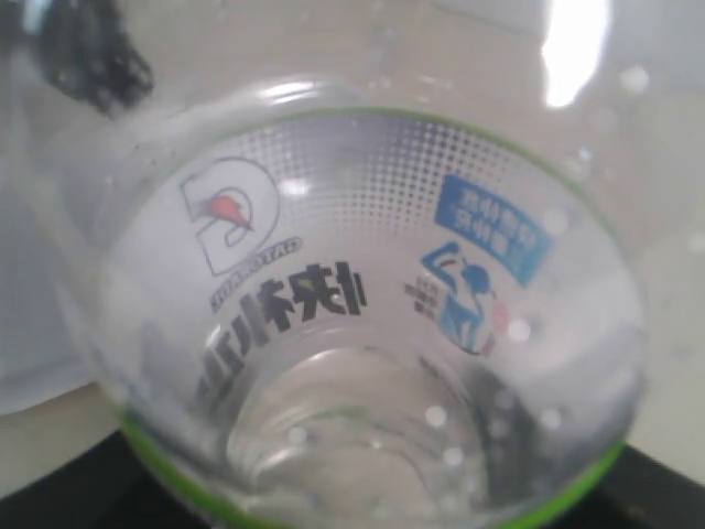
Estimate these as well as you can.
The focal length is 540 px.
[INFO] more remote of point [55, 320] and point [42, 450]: point [55, 320]
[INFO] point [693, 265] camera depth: 28 cm
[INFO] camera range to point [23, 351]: 27 cm
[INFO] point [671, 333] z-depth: 26 cm
